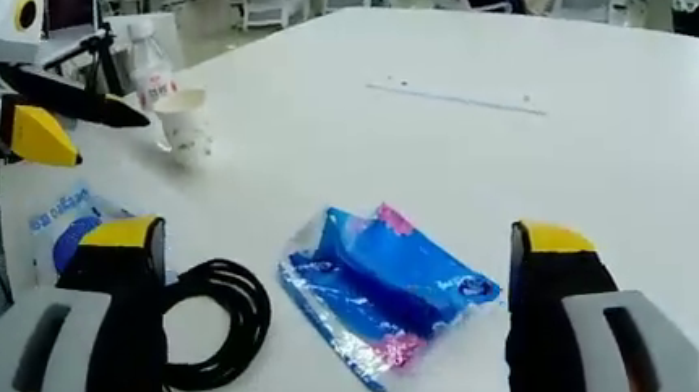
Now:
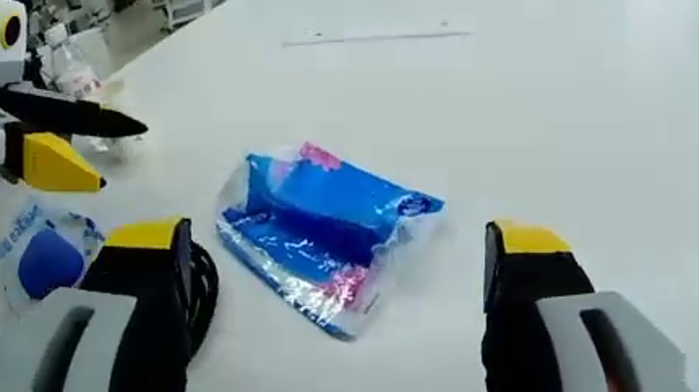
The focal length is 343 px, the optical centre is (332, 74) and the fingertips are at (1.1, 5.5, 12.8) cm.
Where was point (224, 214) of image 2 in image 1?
[290, 257]
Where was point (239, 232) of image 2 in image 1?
[302, 277]
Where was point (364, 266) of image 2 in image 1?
[420, 336]
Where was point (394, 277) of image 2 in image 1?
[447, 353]
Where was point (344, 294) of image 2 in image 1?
[394, 356]
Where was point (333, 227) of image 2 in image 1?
[400, 296]
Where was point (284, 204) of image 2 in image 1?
[354, 263]
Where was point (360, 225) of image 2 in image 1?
[425, 301]
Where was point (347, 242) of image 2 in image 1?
[410, 312]
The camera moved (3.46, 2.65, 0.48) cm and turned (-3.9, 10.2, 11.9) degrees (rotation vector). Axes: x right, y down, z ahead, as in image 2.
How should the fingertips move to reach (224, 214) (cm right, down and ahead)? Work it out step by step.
In image 1: (290, 257)
Lens distortion: too large to triangulate
Estimated depth ≈ 22.8 cm
Right of the camera ≈ -8.0 cm
Down from the camera ≈ 10.3 cm
From the fingertips = (right, down, depth) − fingertips = (-8.0, 10.3, 22.8) − (1.1, 5.5, 12.8) = (-9.1, 4.8, 10.0) cm
If I closed now, would that point be between the fingertips? no
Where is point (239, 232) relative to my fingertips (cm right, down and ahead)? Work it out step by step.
In image 1: (302, 277)
Lens distortion: too large to triangulate
Estimated depth ≈ 21.9 cm
Right of the camera ≈ -6.7 cm
Down from the camera ≈ 11.3 cm
From the fingertips = (right, down, depth) − fingertips = (-6.7, 11.3, 21.9) − (1.1, 5.5, 12.8) = (-7.8, 5.8, 9.1) cm
If I closed now, would that point be between the fingertips? no
